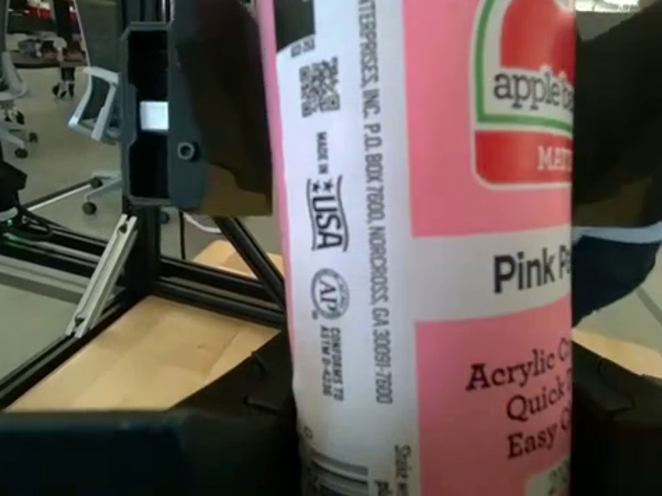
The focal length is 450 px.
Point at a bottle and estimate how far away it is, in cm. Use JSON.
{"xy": [420, 81], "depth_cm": 5.1}
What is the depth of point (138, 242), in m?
0.569
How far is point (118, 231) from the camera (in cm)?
54.9
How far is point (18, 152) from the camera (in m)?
3.026
